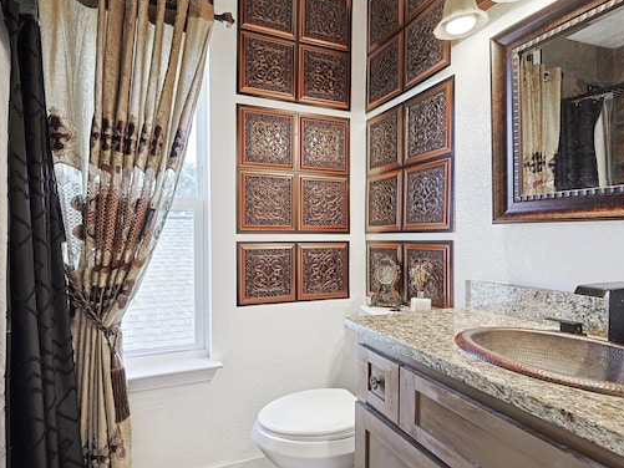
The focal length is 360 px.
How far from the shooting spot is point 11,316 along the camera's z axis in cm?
114

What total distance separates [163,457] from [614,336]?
5.78ft

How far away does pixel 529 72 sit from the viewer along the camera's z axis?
1.24 m

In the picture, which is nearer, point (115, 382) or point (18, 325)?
point (18, 325)

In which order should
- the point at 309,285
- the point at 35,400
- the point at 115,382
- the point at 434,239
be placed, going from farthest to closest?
the point at 309,285 → the point at 434,239 → the point at 115,382 → the point at 35,400

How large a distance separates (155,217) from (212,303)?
0.51 meters

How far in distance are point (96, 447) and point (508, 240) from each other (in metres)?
1.68

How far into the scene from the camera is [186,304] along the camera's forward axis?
1.77 m

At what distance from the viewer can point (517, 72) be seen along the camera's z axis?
1.27 m

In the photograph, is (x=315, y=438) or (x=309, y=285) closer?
(x=315, y=438)

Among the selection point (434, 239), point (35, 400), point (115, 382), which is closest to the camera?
point (35, 400)

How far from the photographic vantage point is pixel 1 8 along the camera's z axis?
1.14 m

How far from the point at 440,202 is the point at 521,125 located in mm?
419

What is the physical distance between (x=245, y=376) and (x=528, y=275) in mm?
1323

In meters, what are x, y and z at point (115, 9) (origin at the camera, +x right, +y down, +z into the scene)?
(-0.77, -0.88, 1.40)

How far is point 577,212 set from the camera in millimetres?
1085

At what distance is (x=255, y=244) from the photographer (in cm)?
184

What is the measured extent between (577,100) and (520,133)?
0.58ft

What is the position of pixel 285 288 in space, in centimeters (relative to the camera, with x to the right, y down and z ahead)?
(-14, 29, 191)

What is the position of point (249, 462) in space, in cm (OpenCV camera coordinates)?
(-32, 115, 181)

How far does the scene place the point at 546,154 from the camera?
1.18 metres

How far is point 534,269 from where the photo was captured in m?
1.22
